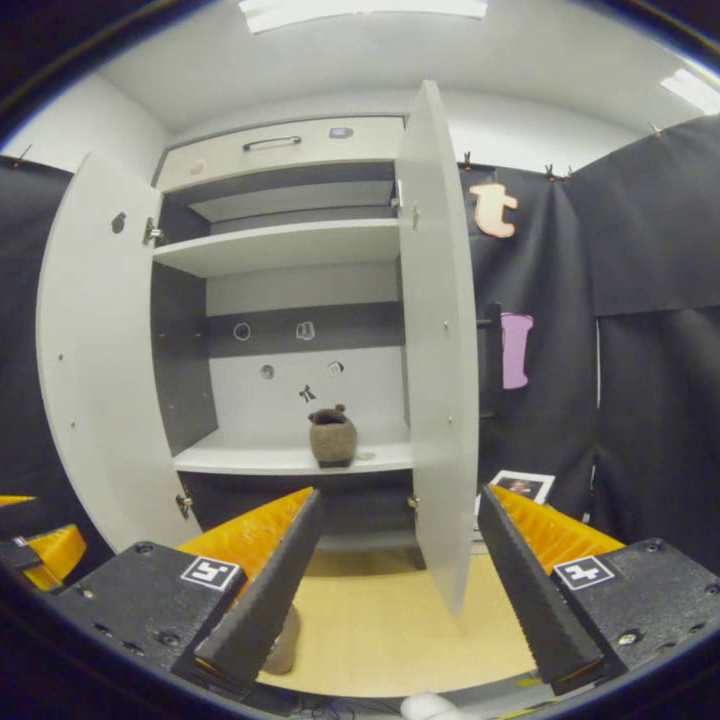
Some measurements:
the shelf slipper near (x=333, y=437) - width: 83 mm
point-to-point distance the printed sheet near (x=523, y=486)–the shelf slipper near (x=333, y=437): 572 mm
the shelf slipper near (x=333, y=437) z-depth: 506 mm
